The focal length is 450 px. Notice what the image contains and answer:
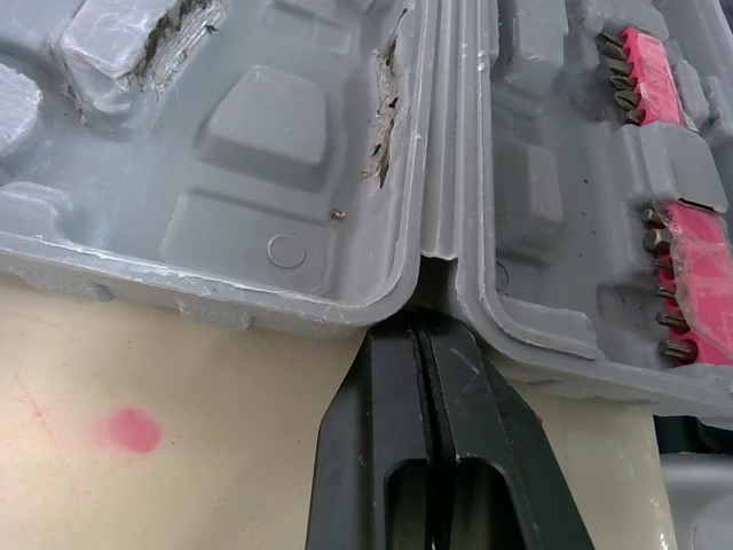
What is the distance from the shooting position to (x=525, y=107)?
13.5 centimetres

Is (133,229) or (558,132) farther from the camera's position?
(558,132)

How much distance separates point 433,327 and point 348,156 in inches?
2.05

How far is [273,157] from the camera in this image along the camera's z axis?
10.1 centimetres

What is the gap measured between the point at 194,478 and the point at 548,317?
73 millimetres

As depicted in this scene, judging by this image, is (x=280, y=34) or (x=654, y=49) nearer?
(x=280, y=34)

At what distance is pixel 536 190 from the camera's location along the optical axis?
0.385ft

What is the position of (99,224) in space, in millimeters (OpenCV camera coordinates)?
(-53, -12, 88)

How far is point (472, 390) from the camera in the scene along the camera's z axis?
66mm

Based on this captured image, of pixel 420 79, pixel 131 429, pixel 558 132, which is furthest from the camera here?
pixel 558 132

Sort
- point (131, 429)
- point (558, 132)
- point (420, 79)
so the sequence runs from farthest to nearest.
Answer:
point (558, 132) > point (420, 79) > point (131, 429)

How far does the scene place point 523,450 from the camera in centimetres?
6.0

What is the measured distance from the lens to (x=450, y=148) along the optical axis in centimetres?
9.9

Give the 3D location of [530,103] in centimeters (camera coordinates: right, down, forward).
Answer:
(4.8, -5.4, 13.6)

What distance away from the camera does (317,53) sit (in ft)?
0.40

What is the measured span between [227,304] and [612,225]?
108mm

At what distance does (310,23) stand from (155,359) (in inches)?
3.81

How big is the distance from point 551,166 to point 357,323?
7.8cm

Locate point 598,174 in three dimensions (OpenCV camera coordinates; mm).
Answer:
(67, -32, 133)

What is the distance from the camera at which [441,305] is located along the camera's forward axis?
0.09m

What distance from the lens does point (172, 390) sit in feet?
0.28

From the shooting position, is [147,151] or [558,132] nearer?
[147,151]
